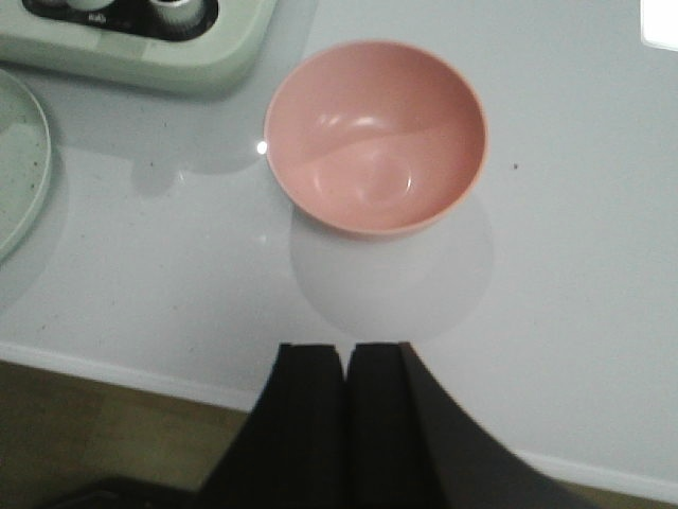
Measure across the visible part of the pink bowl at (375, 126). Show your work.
Actual size: about 13.4 cm
Opposite edges: (265, 137), (485, 137)
Size in pixels = 485 - 265 = 220 px
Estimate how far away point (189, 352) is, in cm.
32.4
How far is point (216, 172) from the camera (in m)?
0.371
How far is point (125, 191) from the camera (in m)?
0.366
